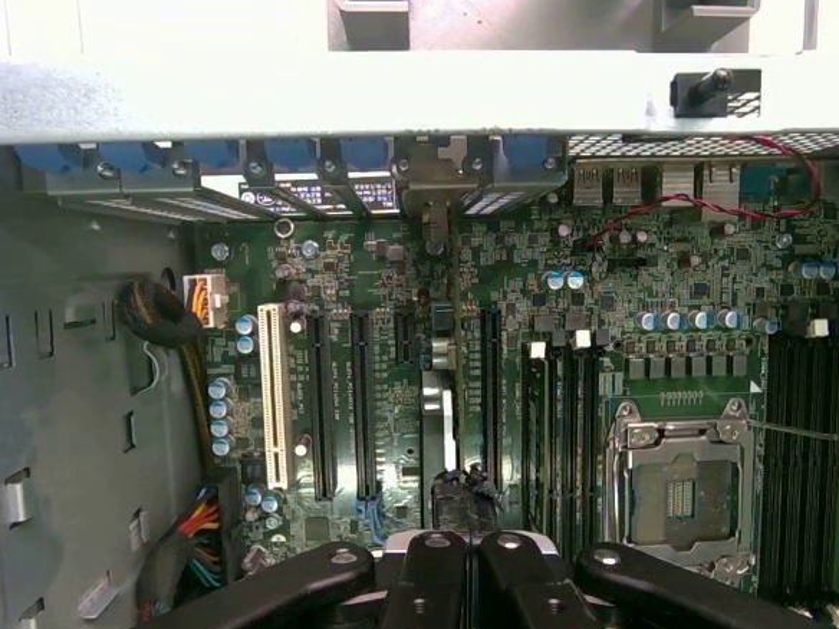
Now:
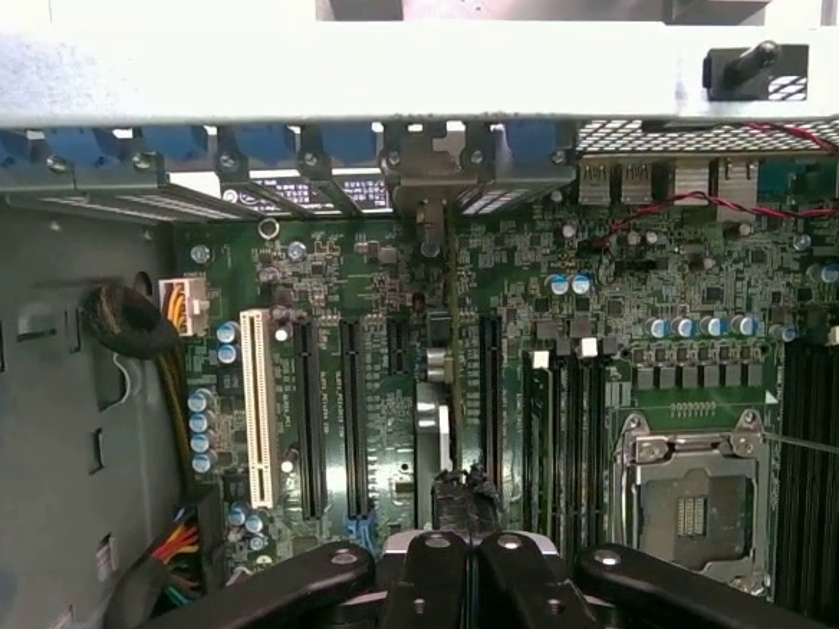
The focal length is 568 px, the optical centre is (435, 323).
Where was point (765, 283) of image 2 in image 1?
[749, 279]
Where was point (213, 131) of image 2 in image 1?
[243, 142]
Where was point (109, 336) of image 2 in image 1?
[142, 326]
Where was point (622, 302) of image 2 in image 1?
[615, 297]
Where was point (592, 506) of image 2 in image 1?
[586, 488]
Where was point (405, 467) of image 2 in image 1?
[411, 451]
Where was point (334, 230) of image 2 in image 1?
[344, 229]
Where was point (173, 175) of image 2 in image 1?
[205, 180]
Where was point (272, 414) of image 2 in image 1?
[286, 401]
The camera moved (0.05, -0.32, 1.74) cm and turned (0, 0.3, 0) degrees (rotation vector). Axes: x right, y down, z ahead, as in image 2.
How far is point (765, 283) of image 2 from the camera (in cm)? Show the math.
Match in image 1: (749, 279)
Lens distortion: small
With the camera's turn undone = (749, 279) rotated by (0, -0.3, 0) degrees = (745, 279)
Disparity in x = 745 − 765 = -20 px
Pixels from centre = 745 − 435 = 310 px
Depth = (focal length × move right − pixels from centre × move ahead) / disparity = (568 × 0.05 − 310 × 1.74) / (-20) = (28.4 − 539.4) / (-20) = -511 / (-20) = 25.6 cm
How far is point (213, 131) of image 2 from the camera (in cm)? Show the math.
Match in image 1: (243, 142)
Lens distortion: small
With the camera's turn undone = (243, 142) rotated by (0, -0.3, 0) degrees = (240, 142)
Disparity in x = 240 − 213 = 27 px
Pixels from centre = 240 − 435 = -195 px
Depth = (focal length × move right − pixels from centre × move ahead) / disparity = (568 × 0.05 − (-195) × 1.74) / 27 = (28.4 − (-339.3)) / 27 = 367.7 / 27 = 13.6 cm
